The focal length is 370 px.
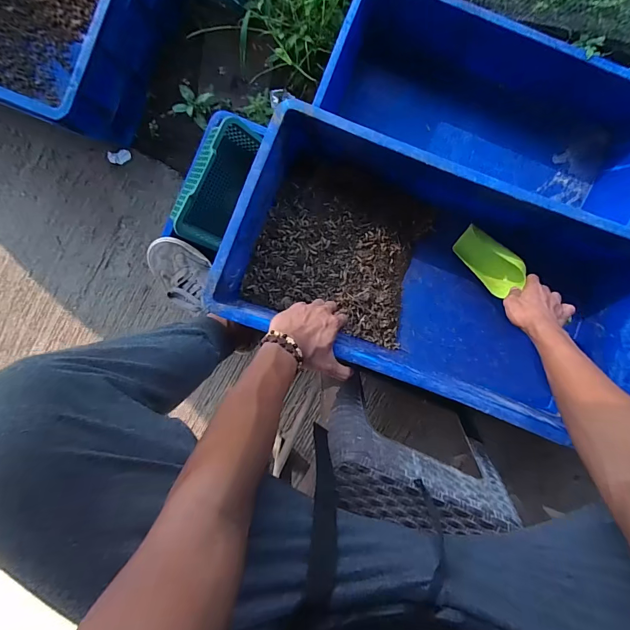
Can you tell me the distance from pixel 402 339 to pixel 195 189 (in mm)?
470

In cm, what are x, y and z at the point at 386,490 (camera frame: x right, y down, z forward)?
(9.2, 21.4, 47.8)

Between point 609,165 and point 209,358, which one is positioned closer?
point 209,358

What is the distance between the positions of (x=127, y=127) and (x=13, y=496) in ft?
2.740

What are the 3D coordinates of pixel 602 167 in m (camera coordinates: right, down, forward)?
(0.670, -0.347, 0.779)

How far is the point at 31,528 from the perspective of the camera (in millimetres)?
284

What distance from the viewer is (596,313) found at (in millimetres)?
652

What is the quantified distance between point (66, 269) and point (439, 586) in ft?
3.324

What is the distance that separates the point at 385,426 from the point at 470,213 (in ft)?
1.845

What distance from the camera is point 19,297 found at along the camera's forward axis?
984 millimetres

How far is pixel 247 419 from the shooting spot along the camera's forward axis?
1.078 ft

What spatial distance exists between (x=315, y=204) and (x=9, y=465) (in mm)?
507

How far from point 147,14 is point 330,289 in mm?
694

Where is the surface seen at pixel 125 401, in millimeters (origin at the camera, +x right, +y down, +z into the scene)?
(-172, 75, 358)

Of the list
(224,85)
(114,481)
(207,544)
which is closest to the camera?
(207,544)

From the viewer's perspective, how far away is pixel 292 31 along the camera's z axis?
0.772 m

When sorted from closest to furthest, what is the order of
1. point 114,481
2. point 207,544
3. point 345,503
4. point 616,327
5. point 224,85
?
point 207,544 < point 114,481 < point 345,503 < point 616,327 < point 224,85

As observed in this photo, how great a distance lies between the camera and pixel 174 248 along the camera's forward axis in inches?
26.58

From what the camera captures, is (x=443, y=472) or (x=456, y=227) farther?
(x=456, y=227)

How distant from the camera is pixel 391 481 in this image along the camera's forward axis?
47.7 centimetres

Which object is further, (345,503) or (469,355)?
(469,355)

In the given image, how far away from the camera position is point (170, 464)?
33.7 cm

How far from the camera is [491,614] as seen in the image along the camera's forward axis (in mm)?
342
